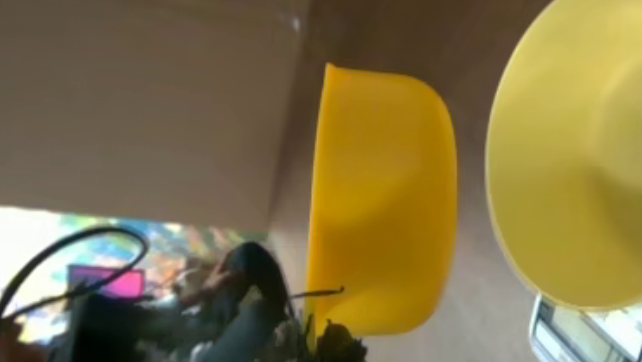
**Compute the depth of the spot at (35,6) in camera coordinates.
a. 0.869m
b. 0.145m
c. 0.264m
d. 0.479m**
a. 0.869m

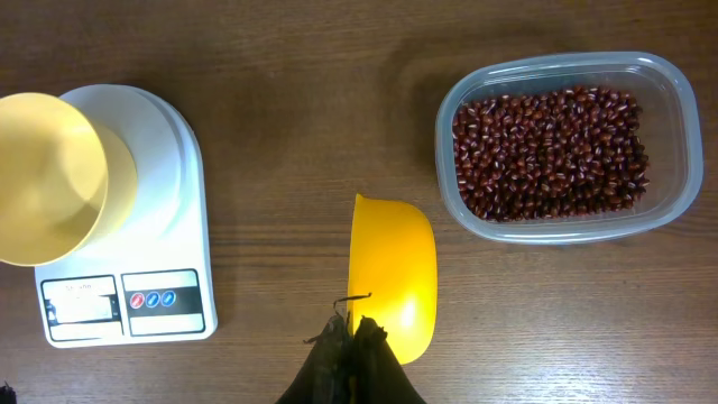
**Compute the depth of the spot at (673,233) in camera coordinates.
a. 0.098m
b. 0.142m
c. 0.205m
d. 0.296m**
d. 0.296m

